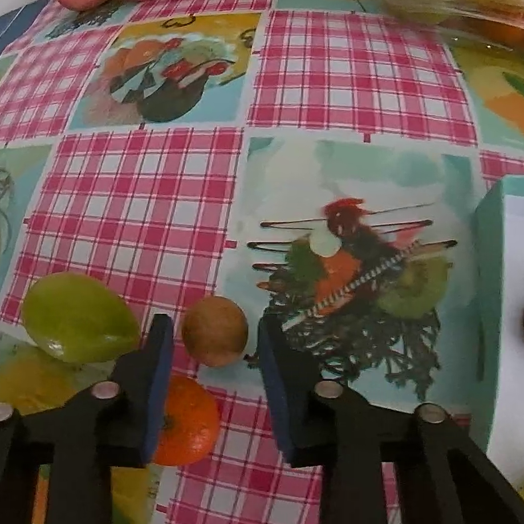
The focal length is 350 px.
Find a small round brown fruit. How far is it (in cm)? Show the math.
Pixel: (214, 327)
Endpoints: (202, 300), (229, 364)
Size in pixels = sqrt((229 - 202)**2 + (364 - 300)**2) = 69 px
Physical size ~ 2.6 cm
Distance = focal length * physical size / size in pixels = 350 * 2.6 / 69 = 13.2 cm
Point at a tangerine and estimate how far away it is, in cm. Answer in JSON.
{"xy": [189, 433], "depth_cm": 10.8}
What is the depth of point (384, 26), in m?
0.190
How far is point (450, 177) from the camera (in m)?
0.138
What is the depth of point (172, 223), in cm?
16.9
